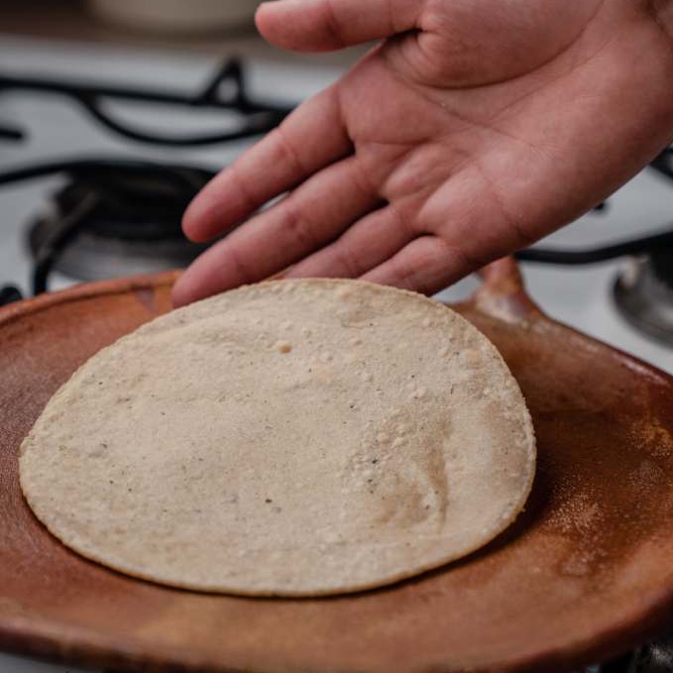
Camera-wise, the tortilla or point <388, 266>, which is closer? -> Comparing the tortilla and point <388, 266>, the smaller distance from the camera belongs to the tortilla.
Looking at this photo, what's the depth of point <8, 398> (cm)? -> The photo places point <8, 398> at a depth of 51.3 cm.
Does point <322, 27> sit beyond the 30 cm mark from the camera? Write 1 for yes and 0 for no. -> 1
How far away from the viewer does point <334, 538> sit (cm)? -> In this image, the depth of point <334, 538> is roughly 45.2 cm.
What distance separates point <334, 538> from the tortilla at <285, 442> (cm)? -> As the crow flies, point <334, 538> to the tortilla at <285, 442> is 3.9 cm.
